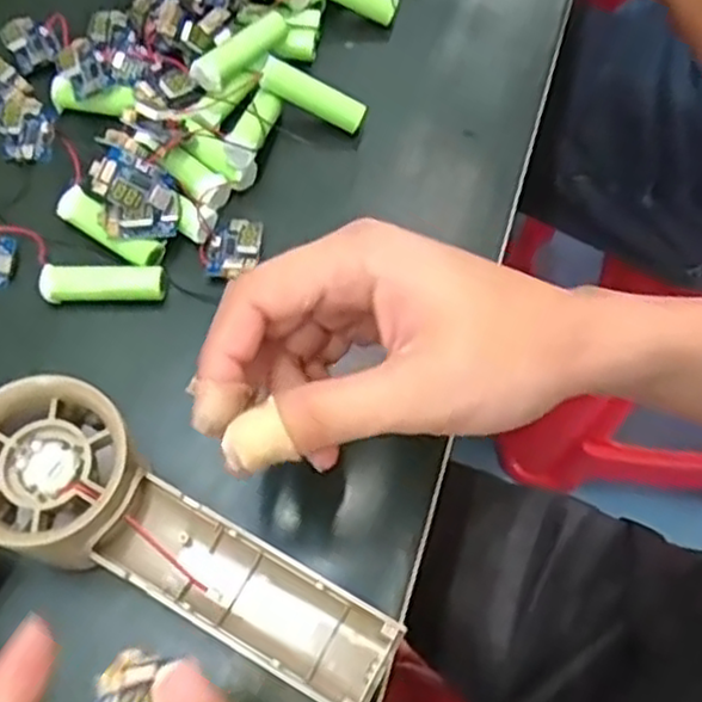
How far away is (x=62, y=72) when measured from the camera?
14.74 inches

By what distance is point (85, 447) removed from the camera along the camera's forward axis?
27.5cm

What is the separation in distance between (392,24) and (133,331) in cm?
20.7

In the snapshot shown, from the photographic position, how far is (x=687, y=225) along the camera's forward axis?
24.48 inches

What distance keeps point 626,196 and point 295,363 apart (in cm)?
44.5

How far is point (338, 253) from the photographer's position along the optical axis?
237 mm

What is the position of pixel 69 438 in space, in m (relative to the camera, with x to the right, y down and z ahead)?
(-0.096, 0.030, 0.278)

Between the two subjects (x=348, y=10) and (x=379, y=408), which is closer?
(x=379, y=408)

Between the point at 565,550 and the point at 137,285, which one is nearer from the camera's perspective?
the point at 137,285

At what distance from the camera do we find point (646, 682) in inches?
16.21

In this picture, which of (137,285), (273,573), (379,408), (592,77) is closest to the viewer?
(379,408)

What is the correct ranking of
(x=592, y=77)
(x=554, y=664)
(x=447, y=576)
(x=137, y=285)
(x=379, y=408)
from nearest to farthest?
(x=379, y=408), (x=137, y=285), (x=554, y=664), (x=447, y=576), (x=592, y=77)

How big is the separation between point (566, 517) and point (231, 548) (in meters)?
0.30

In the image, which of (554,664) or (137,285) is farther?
(554,664)

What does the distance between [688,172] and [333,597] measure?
453 mm

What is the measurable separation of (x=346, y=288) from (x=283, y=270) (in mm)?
19

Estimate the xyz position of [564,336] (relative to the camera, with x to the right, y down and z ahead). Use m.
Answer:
(0.064, -0.005, 0.246)

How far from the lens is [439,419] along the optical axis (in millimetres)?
237

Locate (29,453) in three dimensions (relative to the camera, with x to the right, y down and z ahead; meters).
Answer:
(-0.110, 0.035, 0.278)

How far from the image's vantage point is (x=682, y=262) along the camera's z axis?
2.140 ft

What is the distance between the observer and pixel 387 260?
23.7 cm

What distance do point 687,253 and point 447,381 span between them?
1.574 feet

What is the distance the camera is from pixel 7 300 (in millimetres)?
349
